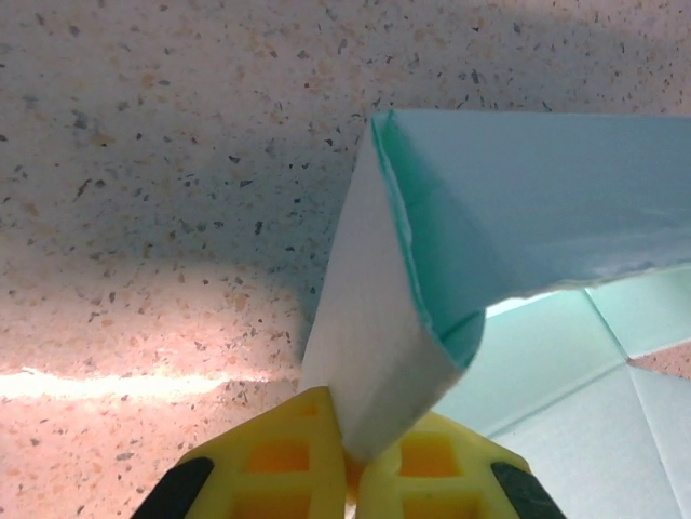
Estimate the real-world distance between the point at (526, 389) and the point at (309, 198). Use cm. Answer in JSON.
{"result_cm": 12.9}
What distance is the point at (360, 297) from the camera at? Use cm. Answer in JSON.
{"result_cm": 7.2}
Checking: how far is the point at (312, 94) from my camera right now? Use cm. Answer in JSON.
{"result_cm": 13.0}
Do you think the point at (309, 198) or the point at (428, 293) is closer to the camera? Answer in JSON.
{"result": "point at (428, 293)"}
Distance from camera to the point at (526, 389) minus distance to the point at (24, 75): what is it? Use cm. Answer in JSON.
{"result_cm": 8.5}
For this image, determine the depth of the point at (36, 129). Use cm. Answer in JSON.
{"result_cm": 10.2}
